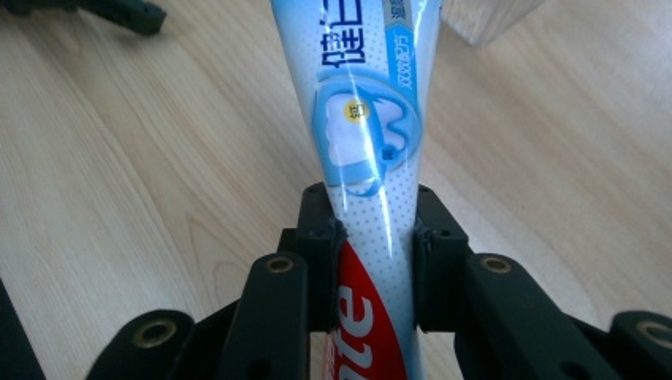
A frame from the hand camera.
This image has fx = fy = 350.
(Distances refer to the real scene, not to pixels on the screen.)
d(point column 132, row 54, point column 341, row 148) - 21.1 cm
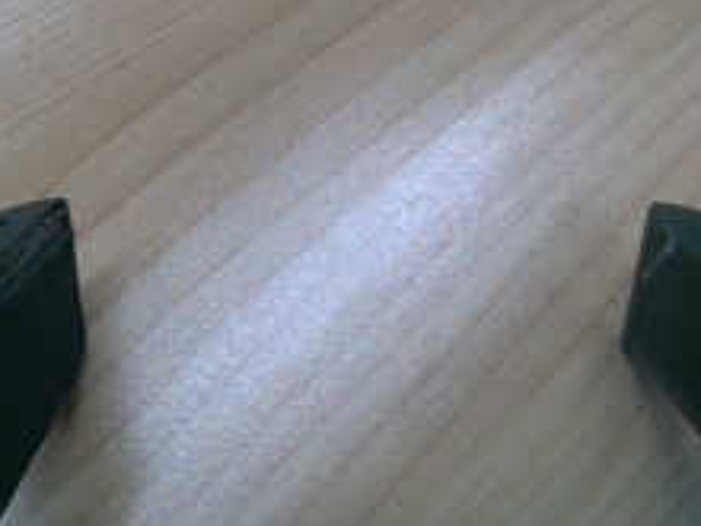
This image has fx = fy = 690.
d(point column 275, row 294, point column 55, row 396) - 3.5 cm
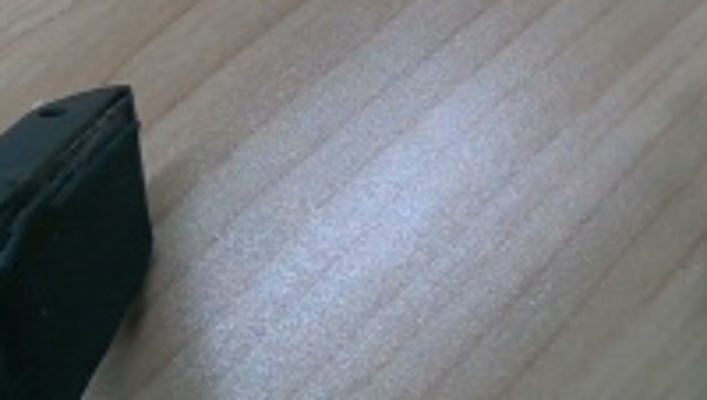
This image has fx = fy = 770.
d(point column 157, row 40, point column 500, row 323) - 6.6 cm
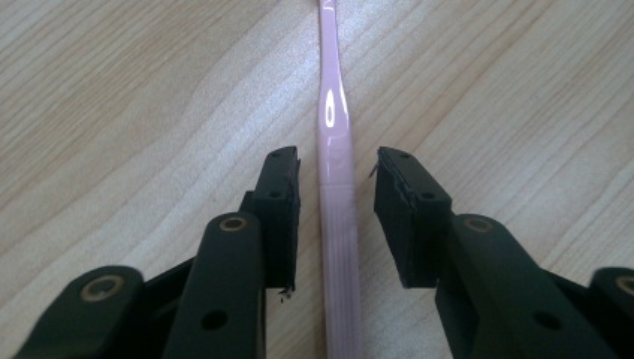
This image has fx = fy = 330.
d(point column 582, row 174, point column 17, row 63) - 22.2 cm
